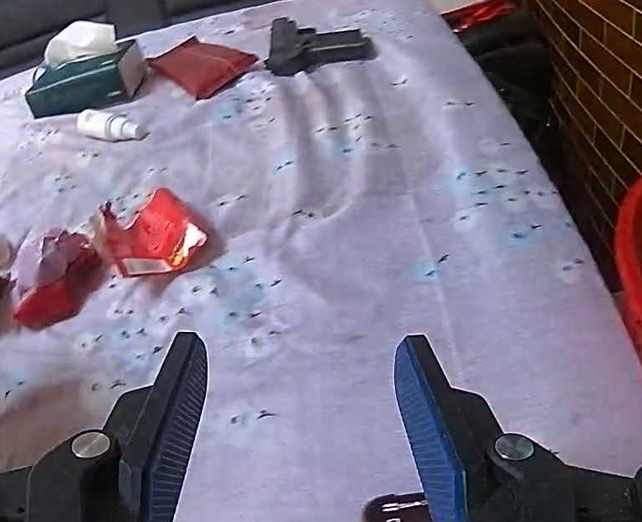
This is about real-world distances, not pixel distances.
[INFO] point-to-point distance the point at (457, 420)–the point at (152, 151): 433 millimeters
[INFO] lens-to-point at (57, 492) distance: 66 millimeters
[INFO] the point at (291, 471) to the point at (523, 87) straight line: 1083 millimeters
